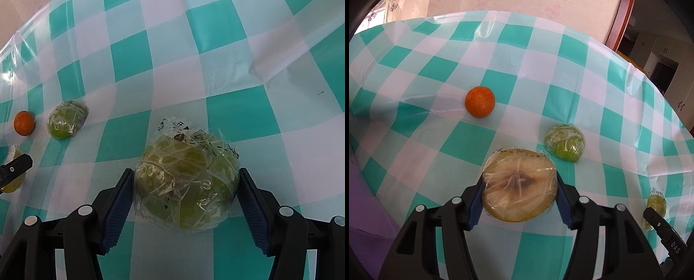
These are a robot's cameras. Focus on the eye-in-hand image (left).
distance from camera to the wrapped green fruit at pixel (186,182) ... 8.9 cm
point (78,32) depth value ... 24.3 cm
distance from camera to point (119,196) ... 9.3 cm
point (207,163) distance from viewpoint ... 9.1 cm
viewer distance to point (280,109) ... 14.4 cm
